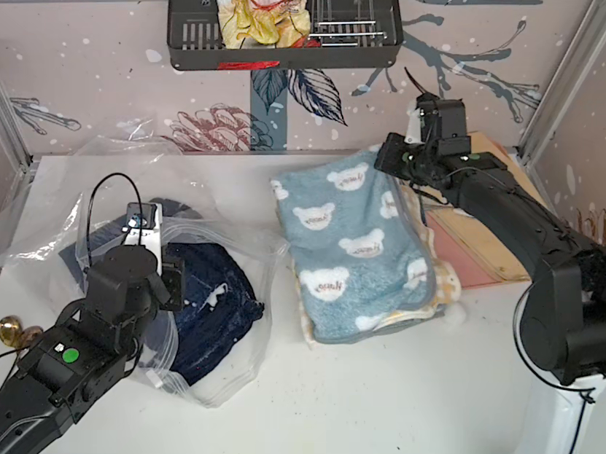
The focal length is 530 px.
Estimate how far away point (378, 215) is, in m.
0.914
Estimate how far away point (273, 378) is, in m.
0.900
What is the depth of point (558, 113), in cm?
115.7
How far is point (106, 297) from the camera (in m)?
0.530
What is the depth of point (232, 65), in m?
0.916
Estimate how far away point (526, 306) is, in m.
0.561
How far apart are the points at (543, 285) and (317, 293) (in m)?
0.359
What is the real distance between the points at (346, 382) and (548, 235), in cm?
43.9
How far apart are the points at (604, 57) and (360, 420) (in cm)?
82.6
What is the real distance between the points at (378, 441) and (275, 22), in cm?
69.9
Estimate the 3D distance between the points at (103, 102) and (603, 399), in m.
1.023
